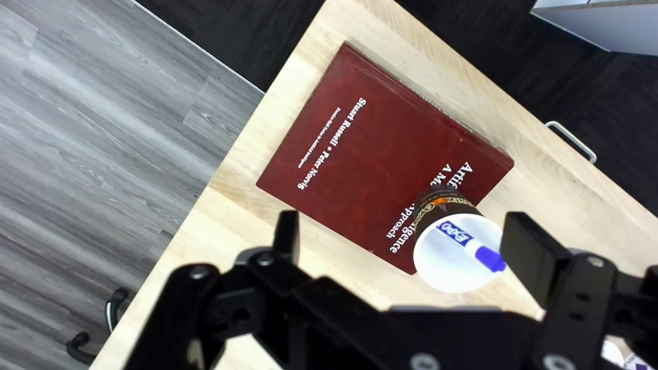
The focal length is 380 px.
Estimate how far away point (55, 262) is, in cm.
167.4
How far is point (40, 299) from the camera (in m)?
1.76
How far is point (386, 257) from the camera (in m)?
0.50
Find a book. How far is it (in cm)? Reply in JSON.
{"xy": [383, 159], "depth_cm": 44.4}
